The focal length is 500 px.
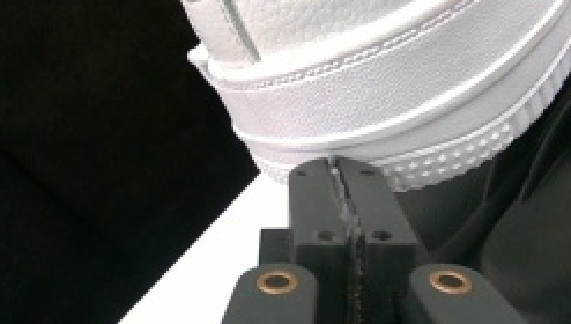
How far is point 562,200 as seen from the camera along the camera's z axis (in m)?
0.284

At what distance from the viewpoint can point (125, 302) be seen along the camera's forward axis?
1.285 m

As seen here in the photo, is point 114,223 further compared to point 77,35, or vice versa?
point 114,223

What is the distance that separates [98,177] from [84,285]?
26.9cm

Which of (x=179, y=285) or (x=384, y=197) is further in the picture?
(x=179, y=285)

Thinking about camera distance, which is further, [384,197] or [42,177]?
[42,177]

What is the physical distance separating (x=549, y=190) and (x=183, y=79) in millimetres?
1064

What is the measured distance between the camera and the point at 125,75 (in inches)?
46.41

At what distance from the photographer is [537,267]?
263 millimetres

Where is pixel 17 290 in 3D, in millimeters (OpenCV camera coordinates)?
(-604, 289, 1125)

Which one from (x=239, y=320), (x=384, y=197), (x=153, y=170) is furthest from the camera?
(x=153, y=170)

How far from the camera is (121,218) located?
4.111ft

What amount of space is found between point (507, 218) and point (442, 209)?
44 mm

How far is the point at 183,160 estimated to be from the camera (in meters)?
1.307

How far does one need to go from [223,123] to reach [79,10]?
436 millimetres

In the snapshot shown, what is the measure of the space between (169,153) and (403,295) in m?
1.249

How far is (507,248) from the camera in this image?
0.281 meters

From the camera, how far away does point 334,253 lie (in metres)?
0.080

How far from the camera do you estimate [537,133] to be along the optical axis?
12.46 inches

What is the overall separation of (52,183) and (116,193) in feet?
0.489

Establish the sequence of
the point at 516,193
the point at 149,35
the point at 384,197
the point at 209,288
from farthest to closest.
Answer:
1. the point at 149,35
2. the point at 209,288
3. the point at 516,193
4. the point at 384,197

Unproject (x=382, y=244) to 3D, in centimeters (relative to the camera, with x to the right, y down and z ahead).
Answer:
(1.5, 1.3, 7.7)

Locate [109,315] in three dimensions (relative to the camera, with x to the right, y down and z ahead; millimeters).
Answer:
(-444, 389, 1264)
